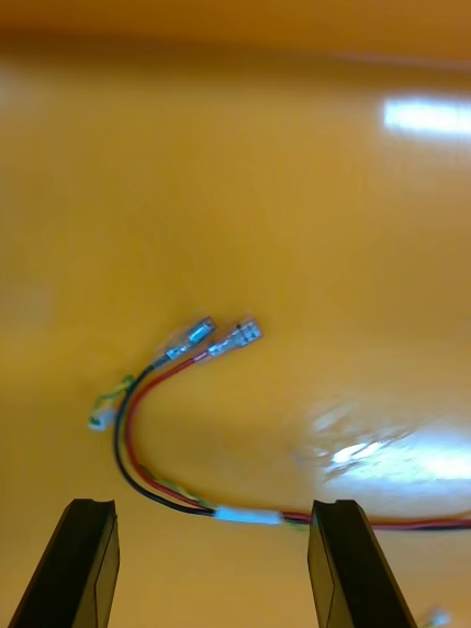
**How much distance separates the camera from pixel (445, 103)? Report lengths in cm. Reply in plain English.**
11 cm or so.

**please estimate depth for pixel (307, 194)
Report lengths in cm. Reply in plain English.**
About 12 cm from the camera.

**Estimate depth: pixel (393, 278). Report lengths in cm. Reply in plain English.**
Looks like 13 cm.

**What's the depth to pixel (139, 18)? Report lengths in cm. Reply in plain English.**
Close to 10 cm.

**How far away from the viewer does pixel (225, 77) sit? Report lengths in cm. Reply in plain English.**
11 cm, roughly.

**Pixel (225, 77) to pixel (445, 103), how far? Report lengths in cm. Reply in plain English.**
I get 6 cm.

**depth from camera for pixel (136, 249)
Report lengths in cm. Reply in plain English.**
12 cm from the camera.

